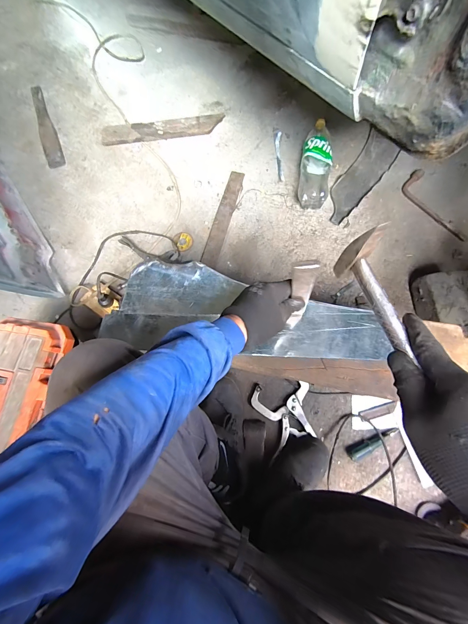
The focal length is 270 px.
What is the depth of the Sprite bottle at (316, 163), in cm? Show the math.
Edges: (322, 119), (309, 209)
Actual span ≈ 30.8 cm
Apparent span = √((322 − 309)² + (209 − 119)²) = 91 px
Distance from the camera = focal length × actual span ÷ apparent span = 270 × 30.8 ÷ 91 = 91.4 cm
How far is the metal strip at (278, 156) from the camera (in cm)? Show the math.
Edges: (277, 129), (280, 182)
Actual span ≈ 18.8 cm
Apparent span = √((280 − 277)² + (182 − 129)²) = 53 px
Distance from the camera = focal length × actual span ÷ apparent span = 270 × 18.8 ÷ 53 = 95.8 cm
